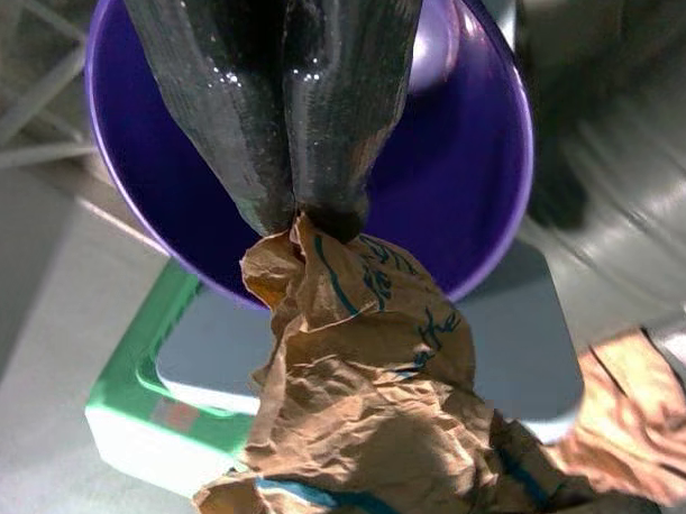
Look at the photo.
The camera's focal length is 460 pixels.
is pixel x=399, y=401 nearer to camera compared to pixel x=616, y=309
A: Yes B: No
A: Yes

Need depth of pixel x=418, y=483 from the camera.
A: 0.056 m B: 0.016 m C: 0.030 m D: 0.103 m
D: 0.103 m

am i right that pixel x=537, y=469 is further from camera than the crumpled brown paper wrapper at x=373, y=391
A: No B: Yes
B: Yes

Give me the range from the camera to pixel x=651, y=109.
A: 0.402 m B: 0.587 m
A: 0.402 m

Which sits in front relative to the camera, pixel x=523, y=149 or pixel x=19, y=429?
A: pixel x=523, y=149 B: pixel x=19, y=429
A: pixel x=523, y=149

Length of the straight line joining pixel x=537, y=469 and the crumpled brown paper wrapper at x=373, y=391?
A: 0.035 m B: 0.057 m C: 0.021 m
B: 0.057 m

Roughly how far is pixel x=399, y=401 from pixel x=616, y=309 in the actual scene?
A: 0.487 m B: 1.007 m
A: 0.487 m

